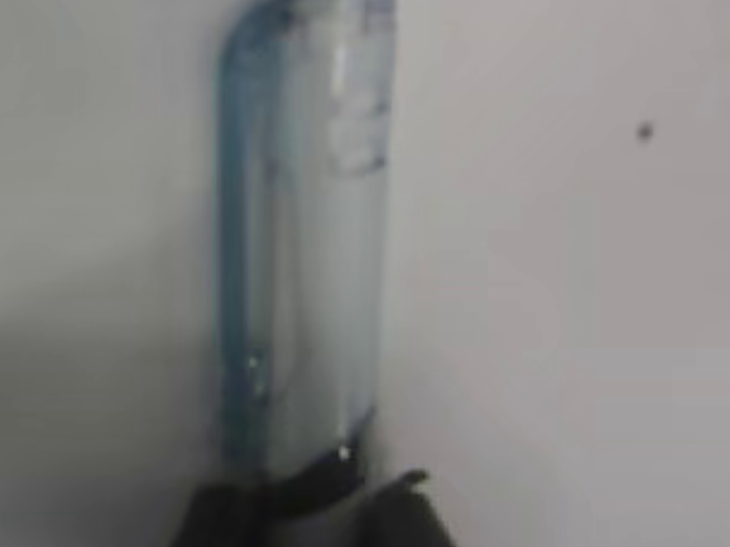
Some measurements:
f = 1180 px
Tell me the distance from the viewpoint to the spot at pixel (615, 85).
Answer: 11.1 centimeters
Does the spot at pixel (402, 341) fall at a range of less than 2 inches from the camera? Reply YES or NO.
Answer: NO
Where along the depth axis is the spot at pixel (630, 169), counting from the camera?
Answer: 11.4 centimeters
